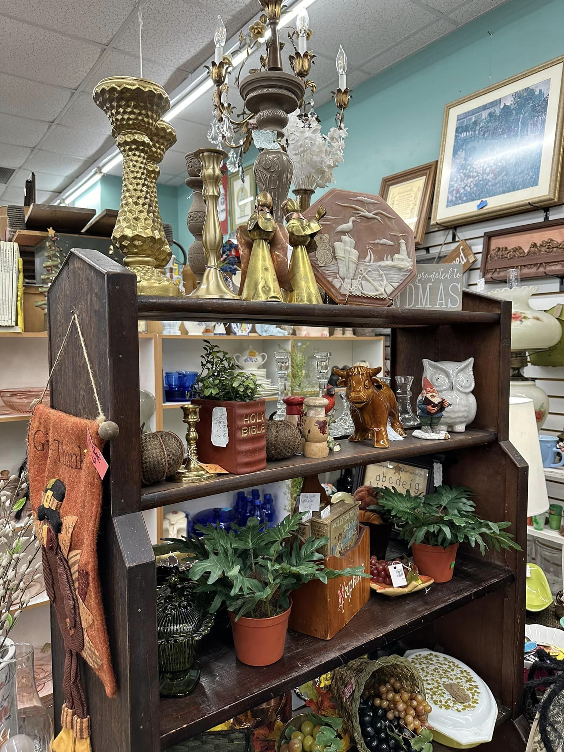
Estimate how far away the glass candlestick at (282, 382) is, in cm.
127.4
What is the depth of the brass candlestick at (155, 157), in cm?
106.9
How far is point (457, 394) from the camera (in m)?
1.464
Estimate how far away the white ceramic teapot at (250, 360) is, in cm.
324.2
